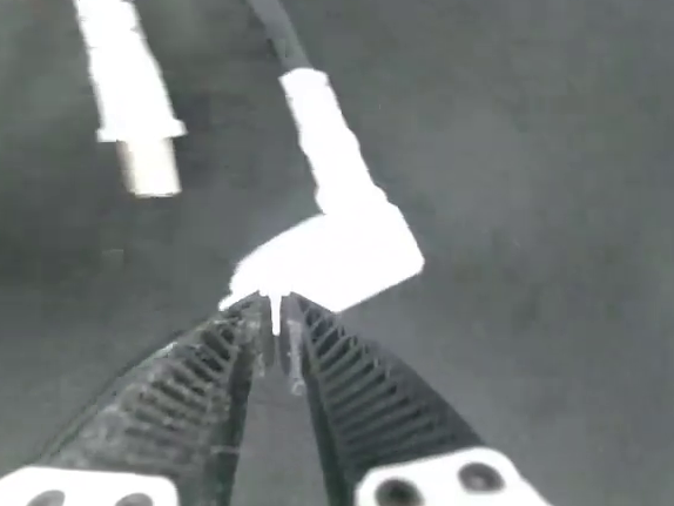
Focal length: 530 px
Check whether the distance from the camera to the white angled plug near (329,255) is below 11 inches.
yes
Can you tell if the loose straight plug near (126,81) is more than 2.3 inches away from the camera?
yes
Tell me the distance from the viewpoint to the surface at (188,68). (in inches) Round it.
6
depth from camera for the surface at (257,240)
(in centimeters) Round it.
17
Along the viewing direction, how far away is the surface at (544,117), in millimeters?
165
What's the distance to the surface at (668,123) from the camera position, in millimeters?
170
